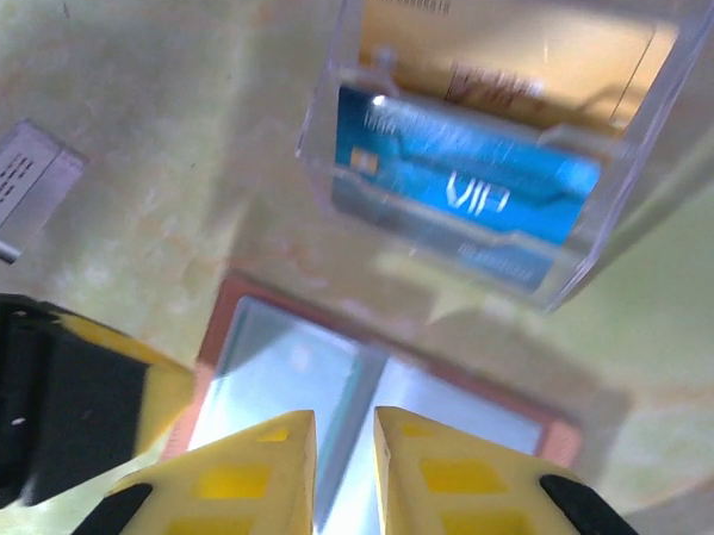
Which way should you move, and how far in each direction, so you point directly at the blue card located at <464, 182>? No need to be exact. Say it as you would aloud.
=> Four centimetres to the right and three centimetres up.
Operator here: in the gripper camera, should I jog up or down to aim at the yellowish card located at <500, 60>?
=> Up.
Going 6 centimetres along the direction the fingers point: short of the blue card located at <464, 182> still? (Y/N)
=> Y.
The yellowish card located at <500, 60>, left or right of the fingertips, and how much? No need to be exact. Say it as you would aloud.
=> Five centimetres to the right.
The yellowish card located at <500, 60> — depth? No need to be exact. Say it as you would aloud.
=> Fourteen centimetres.
